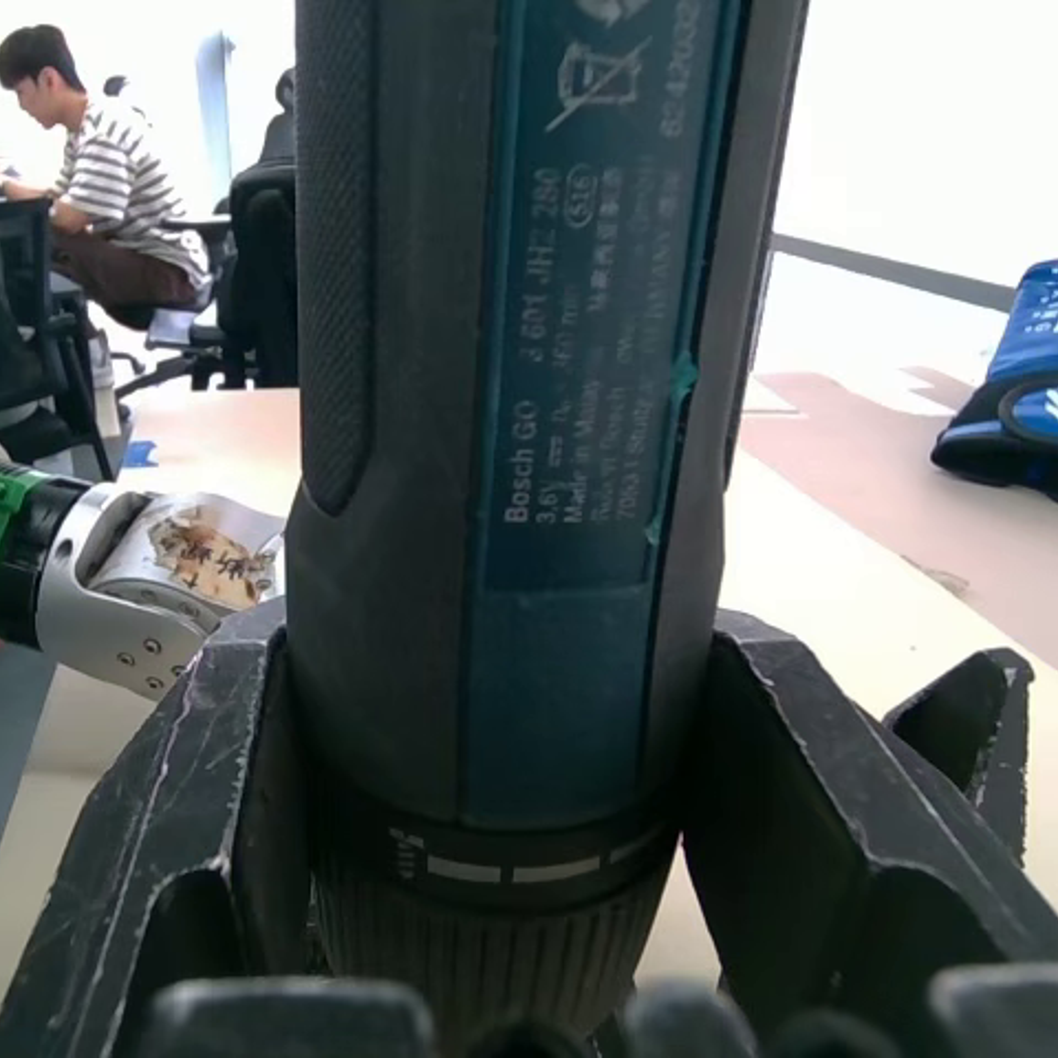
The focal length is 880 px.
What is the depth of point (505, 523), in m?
0.060
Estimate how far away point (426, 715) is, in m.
0.066
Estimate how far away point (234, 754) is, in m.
0.062
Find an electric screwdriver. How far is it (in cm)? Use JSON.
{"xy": [538, 192], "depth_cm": 5.5}
